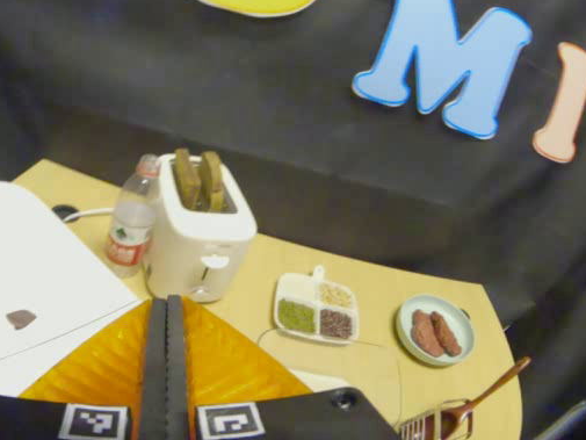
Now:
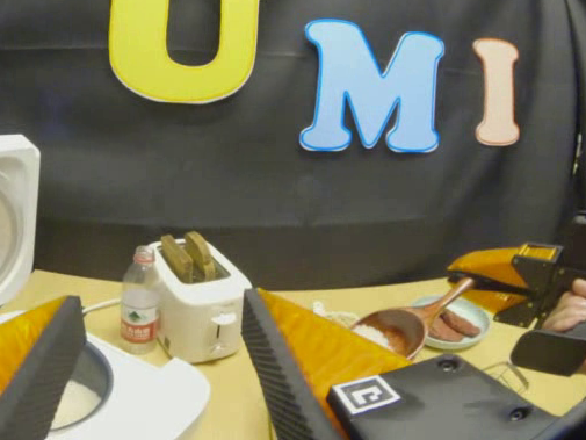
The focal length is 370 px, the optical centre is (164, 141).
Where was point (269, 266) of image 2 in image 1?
[282, 210]
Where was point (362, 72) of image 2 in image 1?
[439, 31]
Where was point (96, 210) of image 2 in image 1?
[118, 106]
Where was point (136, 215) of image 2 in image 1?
[158, 120]
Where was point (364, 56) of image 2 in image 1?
[446, 15]
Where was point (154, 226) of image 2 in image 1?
[174, 136]
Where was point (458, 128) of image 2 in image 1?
[519, 125]
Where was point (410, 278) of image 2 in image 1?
[419, 268]
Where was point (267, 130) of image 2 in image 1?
[321, 63]
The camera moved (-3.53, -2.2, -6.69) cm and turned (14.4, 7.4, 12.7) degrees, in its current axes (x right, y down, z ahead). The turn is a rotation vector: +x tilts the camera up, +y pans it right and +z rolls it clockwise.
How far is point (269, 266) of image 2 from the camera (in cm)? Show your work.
Match in image 1: (282, 210)
Lens distortion: too large to triangulate
Estimated depth ~ 80.4 cm
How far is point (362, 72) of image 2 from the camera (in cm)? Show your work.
Match in image 1: (439, 31)
Lens distortion: too large to triangulate
Estimated depth ~ 71.7 cm
